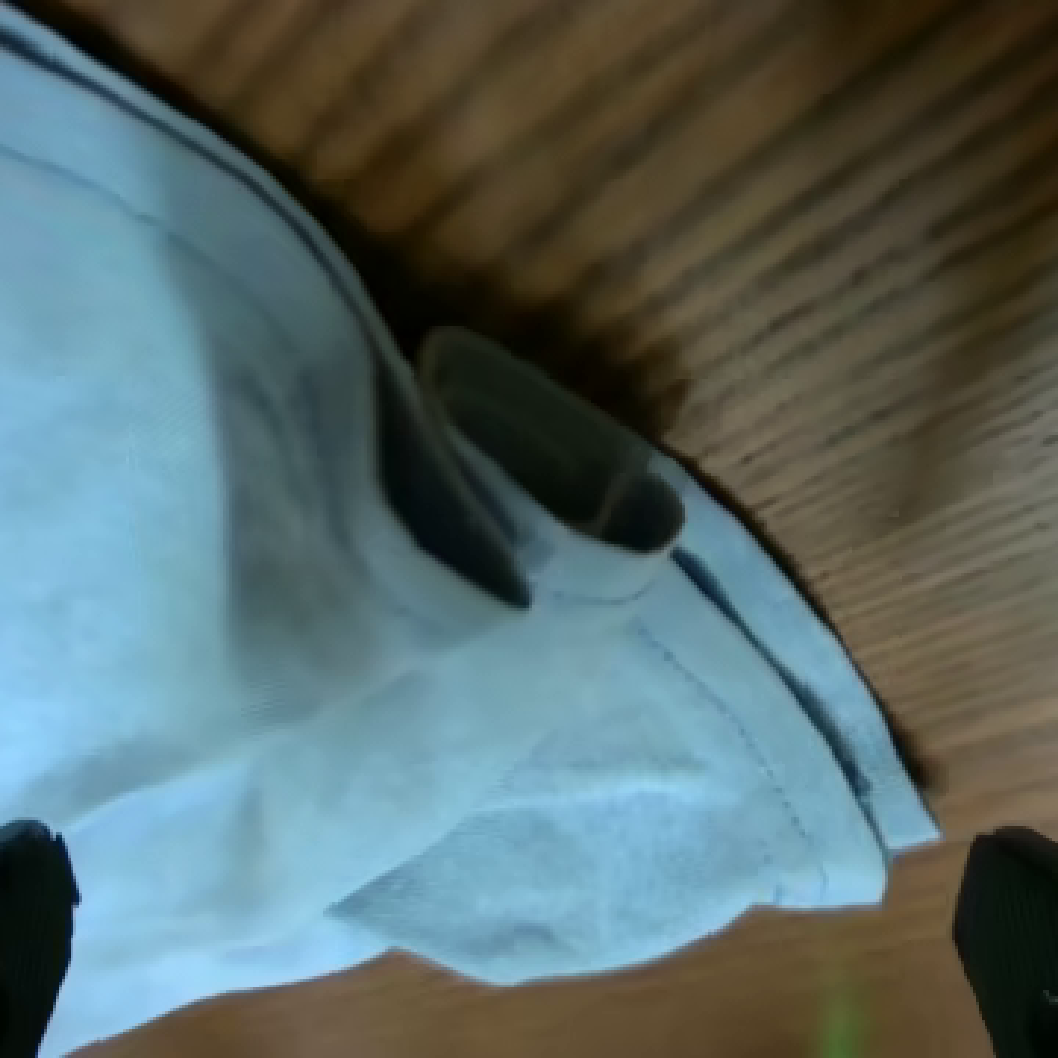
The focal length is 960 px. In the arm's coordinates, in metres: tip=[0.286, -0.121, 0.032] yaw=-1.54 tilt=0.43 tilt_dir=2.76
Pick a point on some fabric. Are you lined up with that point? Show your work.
Fabric: pixel (69, 553)
Spot straight below the gripper: (558, 644)
Gap right in the picture: about -0.070 m
Gap up in the picture: about -0.007 m, ignoring height (the point only appears above the landing spot because of the viewpoint)
Picture right, in the arm's axes = (cos(yaw), sin(yaw)) = (cos(-1.54), sin(-1.54)) = (0.031, -1.000)
Picture up, in the arm's axes = (-sin(yaw), cos(yaw)) = (1.000, 0.031)
Move = gap right * picture right + gap up * picture up = -0.070 * (0.031, -1.000) + (-0.007) * (1.000, 0.031) = (-0.009, 0.070) m
New position = tip + move = (0.286, -0.121) + (-0.009, 0.070) = (0.277, -0.051) m
Distance to move = sqrt((-0.009)^2 + 0.070^2) = 0.071 m
Lined up (within 0.02 m)? 0.071 >= 0.02, so no
